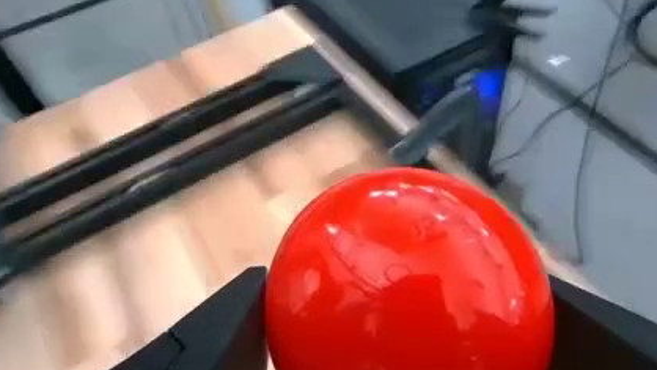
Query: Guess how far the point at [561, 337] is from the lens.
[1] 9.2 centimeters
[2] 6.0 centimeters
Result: [1]
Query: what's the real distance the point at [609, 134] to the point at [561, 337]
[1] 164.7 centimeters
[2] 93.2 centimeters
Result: [1]
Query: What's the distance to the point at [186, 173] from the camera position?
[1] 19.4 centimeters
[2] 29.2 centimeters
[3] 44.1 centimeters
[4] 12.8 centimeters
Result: [3]
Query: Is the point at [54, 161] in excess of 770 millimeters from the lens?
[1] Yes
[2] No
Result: [2]
